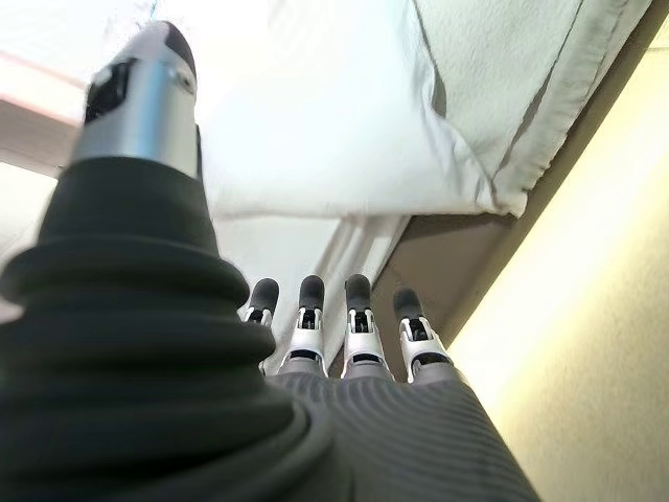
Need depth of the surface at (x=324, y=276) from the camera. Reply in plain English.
The range from the camera to the surface at (x=324, y=276) is 69.5 centimetres.
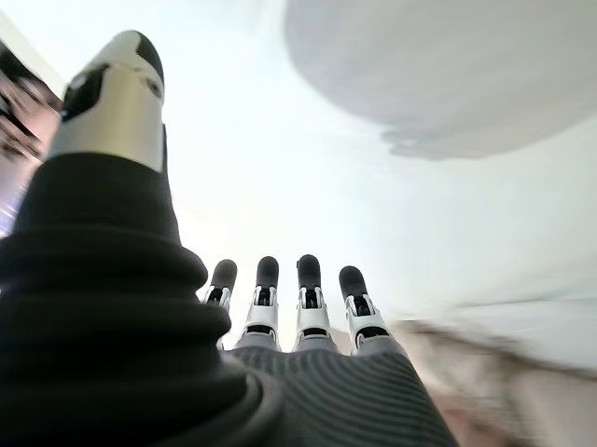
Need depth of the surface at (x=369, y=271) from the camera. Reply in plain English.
The range from the camera to the surface at (x=369, y=271) is 63.3 centimetres.
